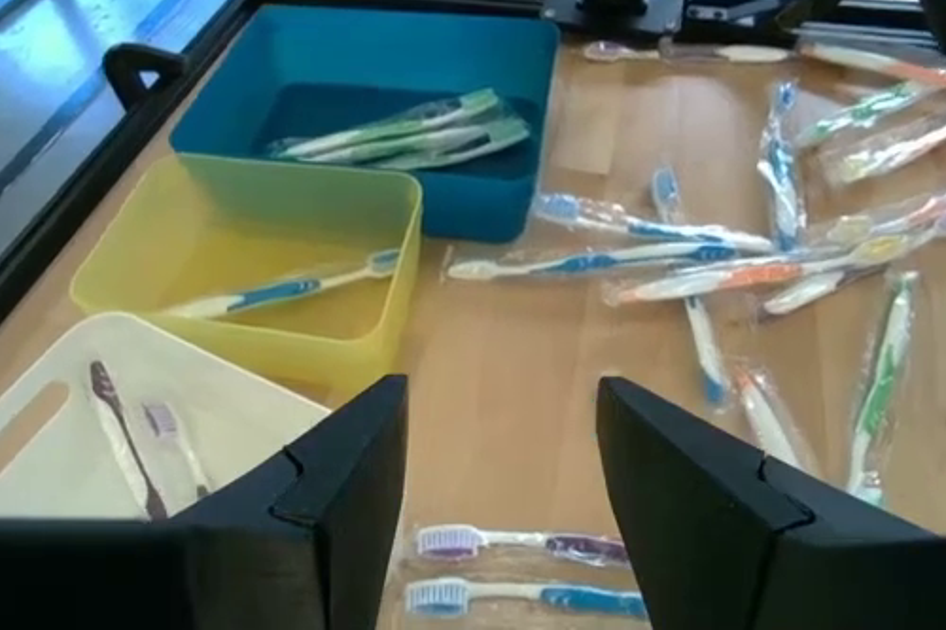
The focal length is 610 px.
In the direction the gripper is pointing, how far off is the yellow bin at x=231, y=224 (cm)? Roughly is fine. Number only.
34

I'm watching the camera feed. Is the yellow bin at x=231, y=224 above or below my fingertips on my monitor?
above

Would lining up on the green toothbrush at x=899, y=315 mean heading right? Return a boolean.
true

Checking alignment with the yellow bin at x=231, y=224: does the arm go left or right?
left

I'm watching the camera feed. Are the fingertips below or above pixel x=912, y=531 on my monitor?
above

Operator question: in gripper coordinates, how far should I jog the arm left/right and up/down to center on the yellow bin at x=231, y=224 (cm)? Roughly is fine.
17 left, 5 down

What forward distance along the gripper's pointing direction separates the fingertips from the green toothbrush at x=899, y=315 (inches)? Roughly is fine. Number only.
10

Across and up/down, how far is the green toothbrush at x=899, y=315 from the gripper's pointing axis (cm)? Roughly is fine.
27 right, 8 down

